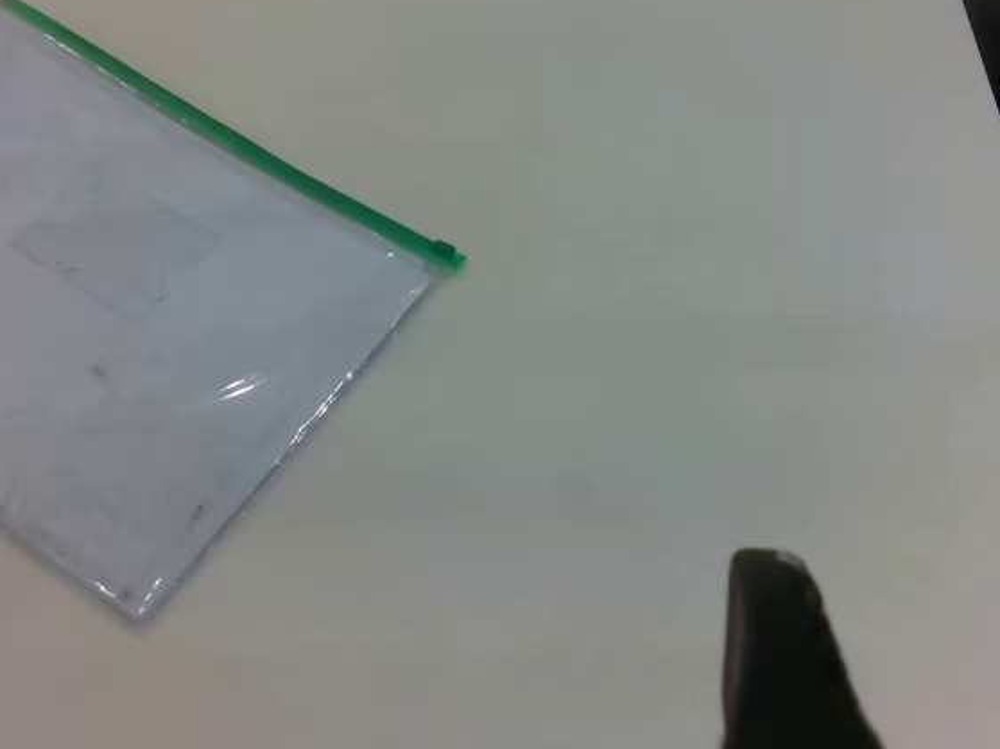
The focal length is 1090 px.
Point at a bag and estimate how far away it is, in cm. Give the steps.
Position in the image: (169, 337)
Edges: (0, 526), (226, 127)
Size in the image = √((226 - 0)² + (526 - 127)²) = 459 px
Actual size ≈ 23.4 cm
Depth = focal length · actual size / size in the image = 1090 · 23.4 / 459 = 55.6 cm
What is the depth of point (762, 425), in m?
0.518
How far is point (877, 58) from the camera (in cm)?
63.3
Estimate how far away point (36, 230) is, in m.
0.566
